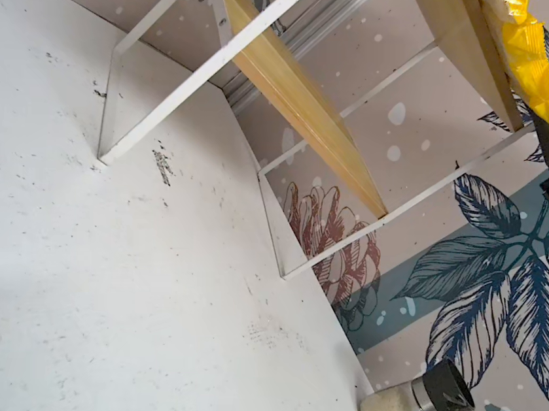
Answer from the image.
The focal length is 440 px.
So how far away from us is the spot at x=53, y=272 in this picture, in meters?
0.298
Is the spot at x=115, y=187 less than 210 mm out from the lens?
no
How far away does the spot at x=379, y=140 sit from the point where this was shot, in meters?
0.749
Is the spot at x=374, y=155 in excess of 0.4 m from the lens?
yes
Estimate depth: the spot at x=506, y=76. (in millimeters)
428
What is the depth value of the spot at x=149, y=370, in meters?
0.321
